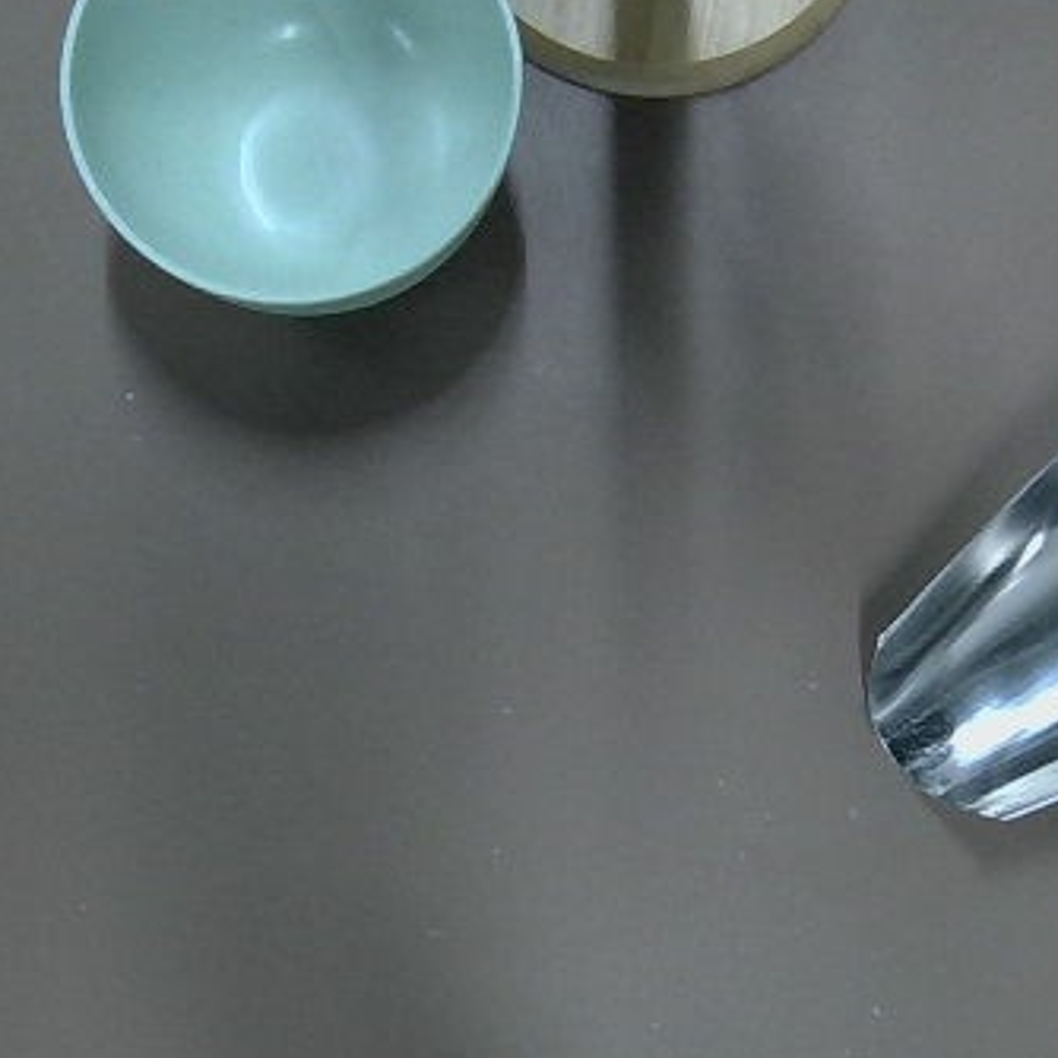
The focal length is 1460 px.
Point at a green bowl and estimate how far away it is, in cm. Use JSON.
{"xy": [293, 144], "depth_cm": 47.3}
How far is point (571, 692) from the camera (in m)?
0.472
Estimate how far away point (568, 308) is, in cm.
47.9
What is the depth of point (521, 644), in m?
0.473
